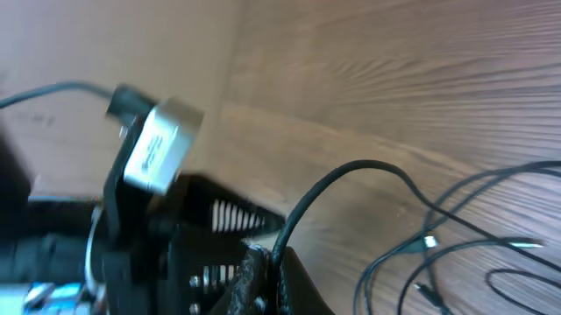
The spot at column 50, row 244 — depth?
Approximately 16.5 centimeters.
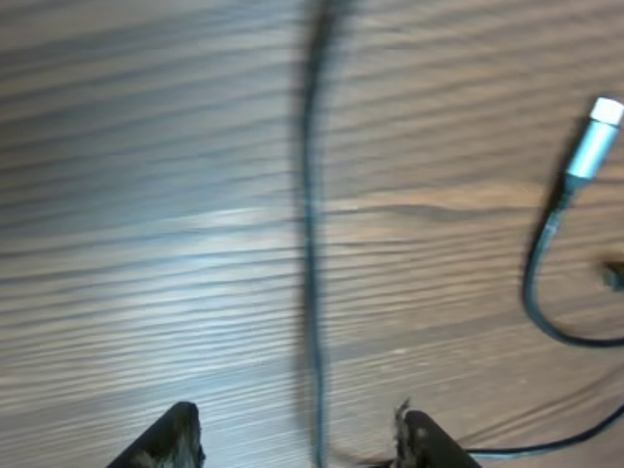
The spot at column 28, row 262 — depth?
Approximately 15.0 centimeters.
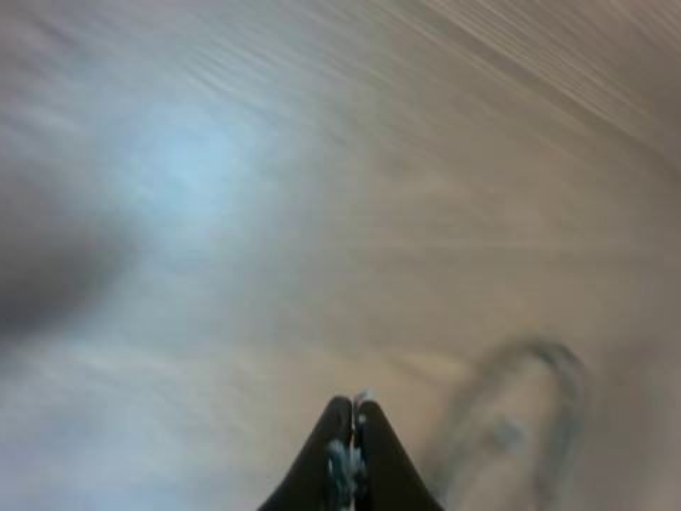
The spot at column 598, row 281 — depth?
Approximately 43.2 centimeters.
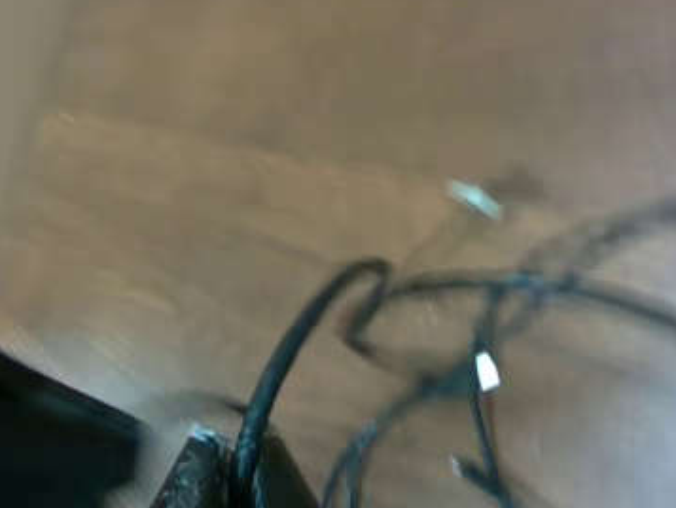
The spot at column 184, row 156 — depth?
Approximately 62.5 centimeters.
